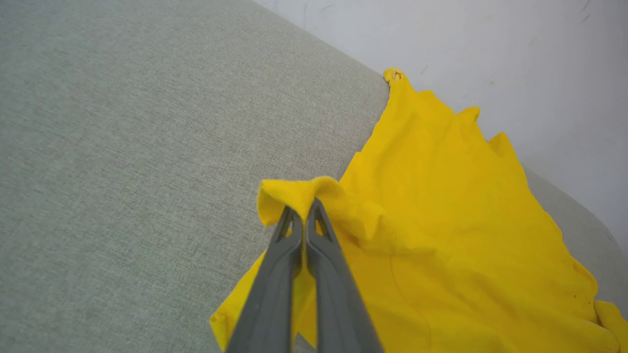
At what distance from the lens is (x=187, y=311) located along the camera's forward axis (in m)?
0.134

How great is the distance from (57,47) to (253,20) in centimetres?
20.9

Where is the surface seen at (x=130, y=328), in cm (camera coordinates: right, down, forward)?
(-9.6, 8.3, 12.3)

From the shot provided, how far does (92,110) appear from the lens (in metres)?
0.163

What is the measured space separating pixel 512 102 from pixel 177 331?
2.147ft

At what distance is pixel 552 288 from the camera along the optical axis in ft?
0.736

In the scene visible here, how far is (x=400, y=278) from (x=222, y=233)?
13.1cm

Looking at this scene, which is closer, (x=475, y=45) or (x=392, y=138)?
(x=392, y=138)

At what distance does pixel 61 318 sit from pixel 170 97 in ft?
0.508

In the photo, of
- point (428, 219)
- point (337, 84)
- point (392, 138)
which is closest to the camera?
point (428, 219)

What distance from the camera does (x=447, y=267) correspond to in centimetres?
18.5

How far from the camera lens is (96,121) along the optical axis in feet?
0.526

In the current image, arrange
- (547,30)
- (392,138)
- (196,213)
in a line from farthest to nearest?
(547,30), (392,138), (196,213)

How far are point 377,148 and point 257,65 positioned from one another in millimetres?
151

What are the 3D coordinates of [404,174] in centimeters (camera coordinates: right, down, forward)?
(8.9, 0.3, 23.7)

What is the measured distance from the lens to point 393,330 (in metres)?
0.157

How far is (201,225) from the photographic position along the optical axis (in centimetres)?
15.4

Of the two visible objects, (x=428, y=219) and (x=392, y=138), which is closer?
(x=428, y=219)

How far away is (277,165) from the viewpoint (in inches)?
7.58

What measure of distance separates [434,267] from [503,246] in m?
0.099

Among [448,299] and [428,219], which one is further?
[428,219]

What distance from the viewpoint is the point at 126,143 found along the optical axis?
161 millimetres

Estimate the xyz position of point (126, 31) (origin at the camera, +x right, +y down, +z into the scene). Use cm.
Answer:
(-17.2, -13.0, 21.6)
